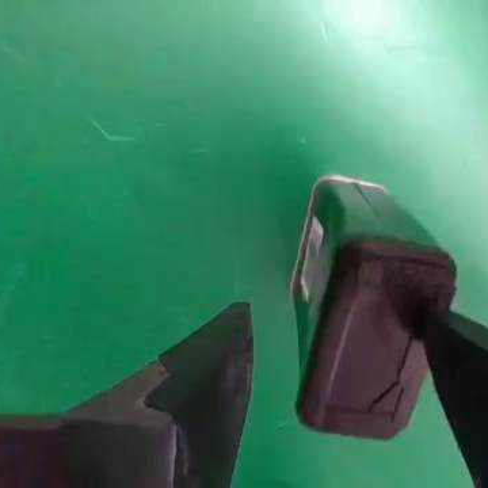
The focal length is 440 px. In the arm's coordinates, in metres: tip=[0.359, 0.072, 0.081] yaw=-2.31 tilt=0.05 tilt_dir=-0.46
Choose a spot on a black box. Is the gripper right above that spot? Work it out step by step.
Black box: pixel (358, 319)
Where the gripper would land: (345, 322)
Gap right in the picture ≈ 0.003 m
Gap up in the picture ≈ 0.003 m
Picture right, in the arm's axes = (cos(yaw), sin(yaw)) = (cos(-2.31), sin(-2.31)) = (-0.674, -0.739)
Picture up, in the arm's axes = (-sin(yaw), cos(yaw)) = (0.739, -0.674)
Move = gap right × picture right + gap up × picture up = 0.003 × (-0.674, -0.739) + 0.003 × (0.739, -0.674) = (0.000, -0.004) m
New position = tip + move = (0.359, 0.072) + (0.000, -0.004) = (0.359, 0.068) m
Distance to move = √(0.000² + (-0.004)²) = 0.004 m
Lined up (within 0.02 m)? 0.004 < 0.02, so yes
